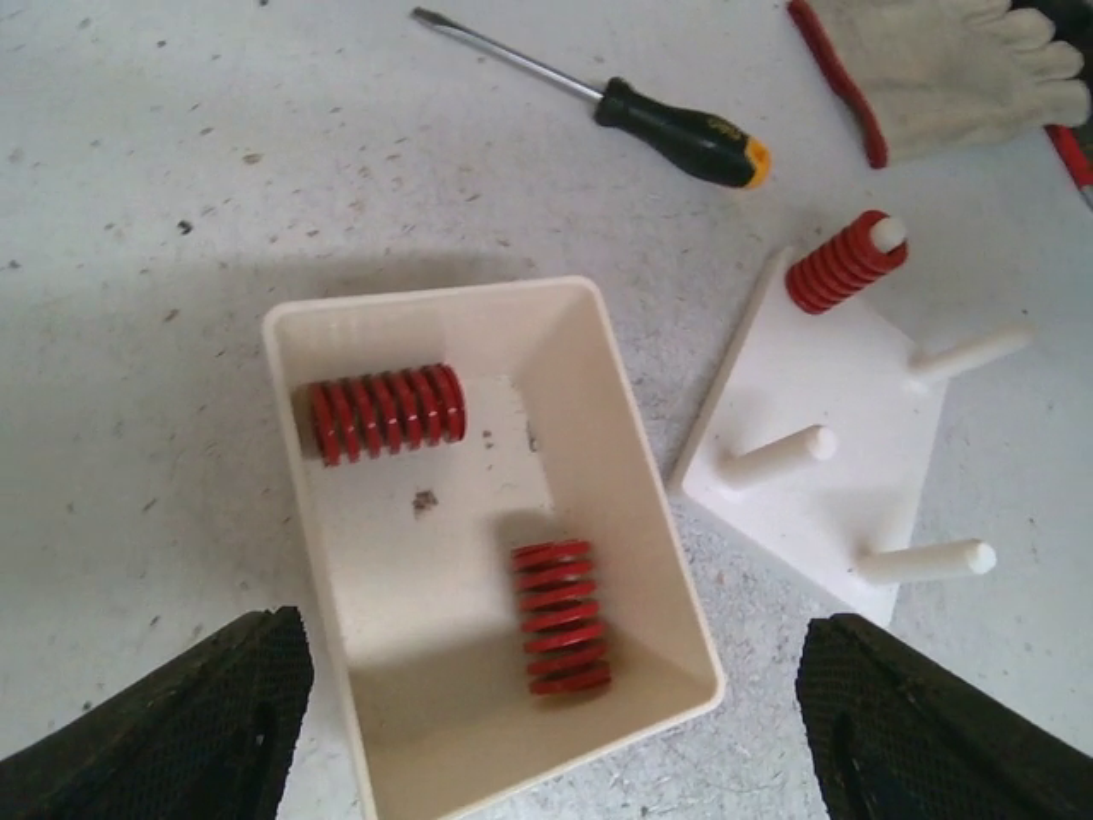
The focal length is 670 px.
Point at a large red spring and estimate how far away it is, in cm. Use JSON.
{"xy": [555, 588], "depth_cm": 24.6}
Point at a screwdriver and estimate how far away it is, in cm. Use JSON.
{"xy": [701, 144], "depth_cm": 34.3}
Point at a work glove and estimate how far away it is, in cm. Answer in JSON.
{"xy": [931, 76], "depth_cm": 45.4}
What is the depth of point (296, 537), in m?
0.24
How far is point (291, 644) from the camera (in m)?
0.09
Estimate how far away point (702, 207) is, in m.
0.36
